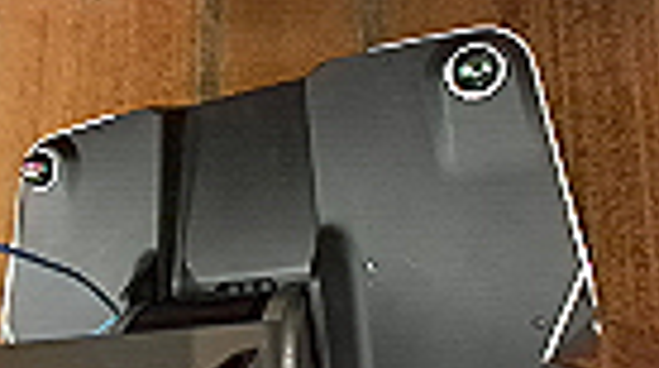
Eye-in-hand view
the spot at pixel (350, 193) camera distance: 0.426 meters
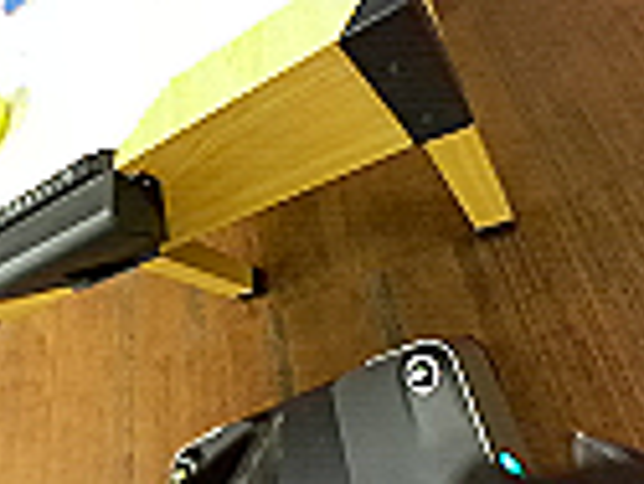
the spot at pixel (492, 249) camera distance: 0.992 meters
